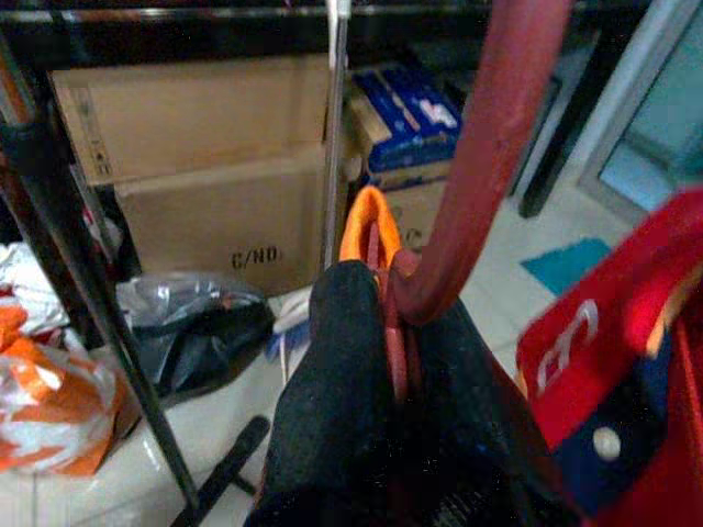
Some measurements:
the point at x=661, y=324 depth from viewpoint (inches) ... 8.4
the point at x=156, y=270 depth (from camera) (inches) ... 36.1
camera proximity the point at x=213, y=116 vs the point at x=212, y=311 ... point at x=213, y=116
